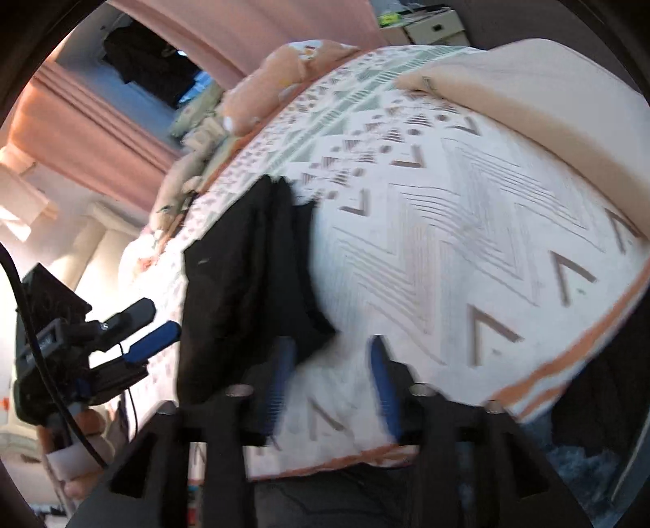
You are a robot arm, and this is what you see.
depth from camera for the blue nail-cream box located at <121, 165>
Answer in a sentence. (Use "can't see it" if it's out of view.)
can't see it

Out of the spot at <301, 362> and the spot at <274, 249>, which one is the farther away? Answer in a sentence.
The more distant is the spot at <274, 249>.

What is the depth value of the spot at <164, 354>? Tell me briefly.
Somewhere near 0.463 meters.

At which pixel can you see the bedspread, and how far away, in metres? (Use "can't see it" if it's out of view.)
<466, 243>, 0.172 meters

